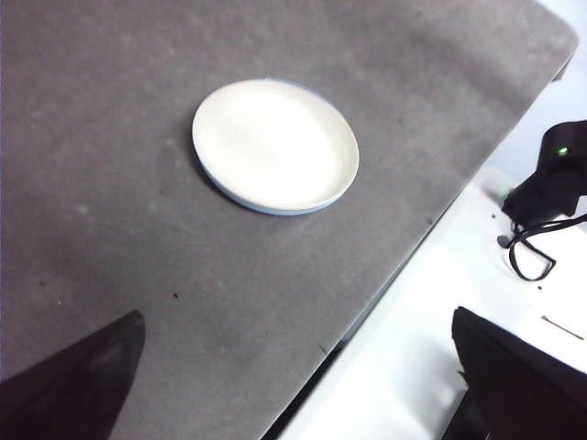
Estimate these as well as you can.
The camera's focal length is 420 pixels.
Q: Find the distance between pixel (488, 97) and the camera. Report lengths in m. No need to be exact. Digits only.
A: 0.68
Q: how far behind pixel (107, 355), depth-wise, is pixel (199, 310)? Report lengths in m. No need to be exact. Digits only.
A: 0.32
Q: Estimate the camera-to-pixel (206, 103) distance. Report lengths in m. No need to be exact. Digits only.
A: 0.50
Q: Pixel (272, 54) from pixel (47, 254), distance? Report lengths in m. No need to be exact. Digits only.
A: 0.40
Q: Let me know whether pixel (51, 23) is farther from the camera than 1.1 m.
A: No
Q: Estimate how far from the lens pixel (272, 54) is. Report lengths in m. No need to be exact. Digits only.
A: 0.61
